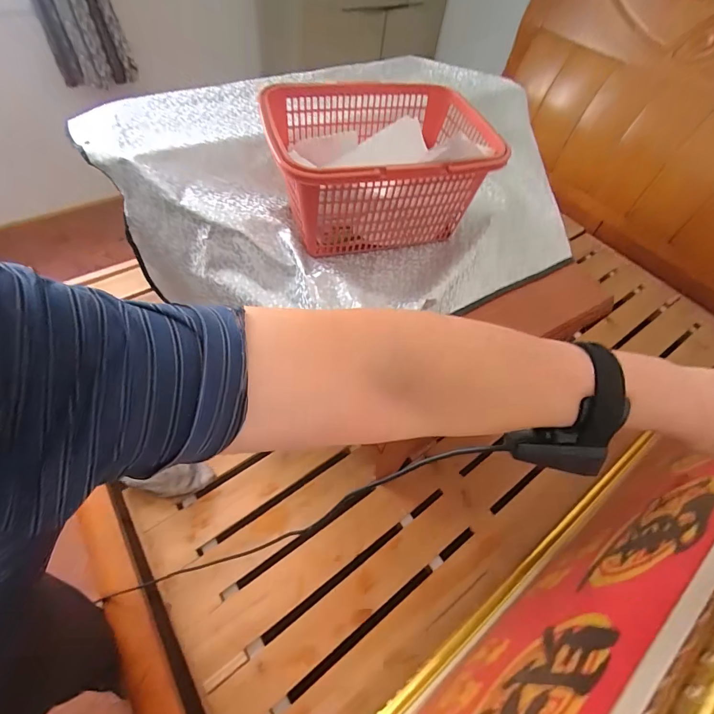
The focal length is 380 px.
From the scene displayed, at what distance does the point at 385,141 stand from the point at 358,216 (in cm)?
20.6

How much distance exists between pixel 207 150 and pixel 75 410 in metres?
0.645

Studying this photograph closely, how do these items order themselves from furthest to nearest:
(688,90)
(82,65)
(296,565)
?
(82,65) → (688,90) → (296,565)

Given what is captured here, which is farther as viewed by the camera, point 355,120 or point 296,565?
point 296,565

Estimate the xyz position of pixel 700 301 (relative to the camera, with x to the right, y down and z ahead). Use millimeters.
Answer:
(1169, -188, 1276)

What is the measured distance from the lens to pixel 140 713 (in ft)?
1.966

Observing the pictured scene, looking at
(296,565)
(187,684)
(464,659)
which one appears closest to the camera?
(464,659)

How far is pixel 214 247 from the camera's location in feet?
2.059

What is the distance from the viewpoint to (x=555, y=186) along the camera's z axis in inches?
60.99

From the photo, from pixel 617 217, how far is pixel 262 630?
1.729 m

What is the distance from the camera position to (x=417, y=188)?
52.5 cm

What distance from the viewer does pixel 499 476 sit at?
3.038 ft

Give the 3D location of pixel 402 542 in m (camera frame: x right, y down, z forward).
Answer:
(0.105, 0.430, 0.870)

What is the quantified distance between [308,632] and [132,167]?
2.950 ft

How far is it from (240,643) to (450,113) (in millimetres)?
1049

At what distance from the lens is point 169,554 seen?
2.633 ft

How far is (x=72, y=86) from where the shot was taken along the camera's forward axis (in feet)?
4.958

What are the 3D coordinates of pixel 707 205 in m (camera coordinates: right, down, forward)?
(1.172, -0.506, 1.255)

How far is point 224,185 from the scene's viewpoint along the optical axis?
2.122 ft

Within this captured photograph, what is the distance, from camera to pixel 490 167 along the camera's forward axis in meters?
0.512

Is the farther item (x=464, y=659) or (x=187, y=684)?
(x=187, y=684)

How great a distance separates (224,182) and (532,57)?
4.764 ft

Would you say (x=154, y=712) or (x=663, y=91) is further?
(x=663, y=91)
